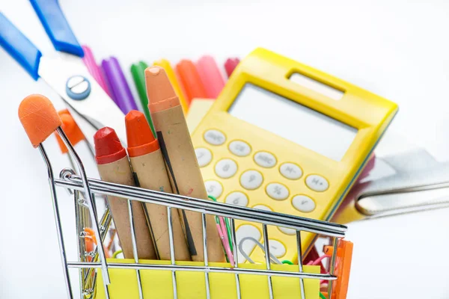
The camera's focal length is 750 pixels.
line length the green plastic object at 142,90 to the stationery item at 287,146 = 8.3 cm
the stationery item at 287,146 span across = 6.6 cm
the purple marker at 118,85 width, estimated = 0.8 cm
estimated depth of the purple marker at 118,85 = 34.9 cm
